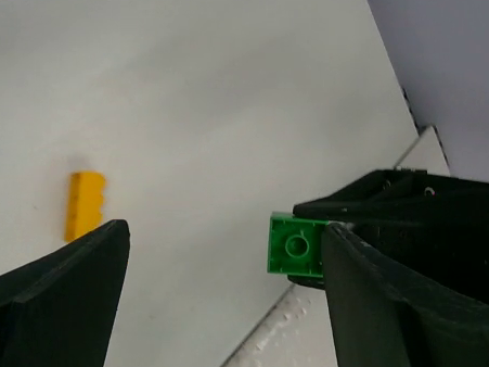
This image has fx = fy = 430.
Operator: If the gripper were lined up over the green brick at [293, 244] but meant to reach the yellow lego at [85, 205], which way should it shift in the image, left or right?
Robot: Left.
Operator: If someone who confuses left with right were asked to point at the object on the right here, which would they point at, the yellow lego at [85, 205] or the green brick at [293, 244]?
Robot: The yellow lego.
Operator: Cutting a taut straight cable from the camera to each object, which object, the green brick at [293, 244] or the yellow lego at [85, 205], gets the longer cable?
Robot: The yellow lego.
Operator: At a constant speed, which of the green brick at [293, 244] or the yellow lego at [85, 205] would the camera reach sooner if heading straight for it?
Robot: The green brick.
